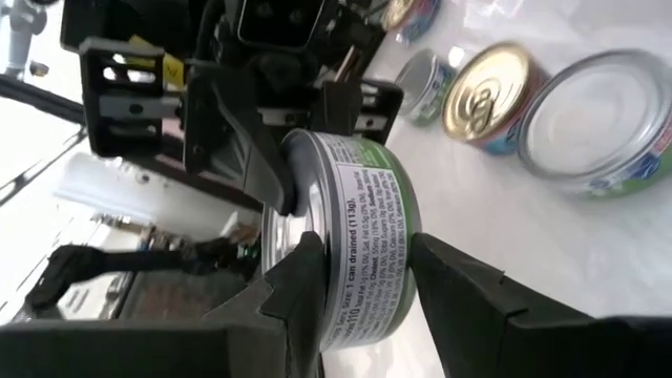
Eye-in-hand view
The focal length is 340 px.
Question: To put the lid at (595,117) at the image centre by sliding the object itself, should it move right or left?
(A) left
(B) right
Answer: (A) left

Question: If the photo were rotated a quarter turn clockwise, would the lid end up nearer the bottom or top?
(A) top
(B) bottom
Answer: (B) bottom

